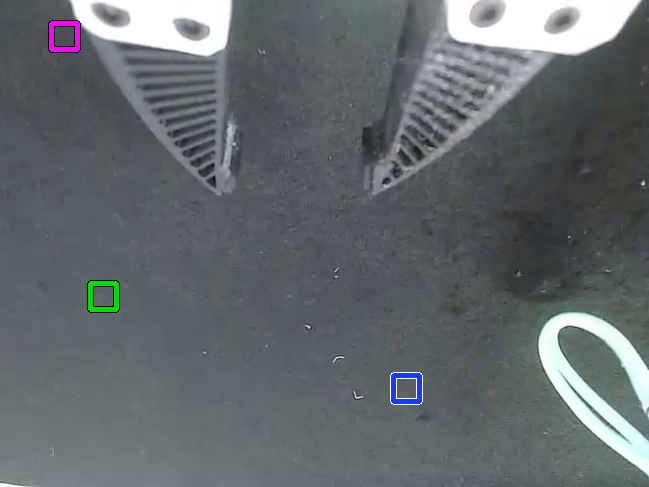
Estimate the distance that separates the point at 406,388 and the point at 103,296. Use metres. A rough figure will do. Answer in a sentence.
In the real scene, the point at 406,388 and the point at 103,296 are separated by 0.18 m, point to point.
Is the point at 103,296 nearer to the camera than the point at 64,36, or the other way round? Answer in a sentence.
Of the point at 103,296 and the point at 64,36, the one nearer the lens is the point at 64,36.
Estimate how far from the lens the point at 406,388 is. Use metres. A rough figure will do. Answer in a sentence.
The point at 406,388 lies at roughly 0.27 m from the camera.
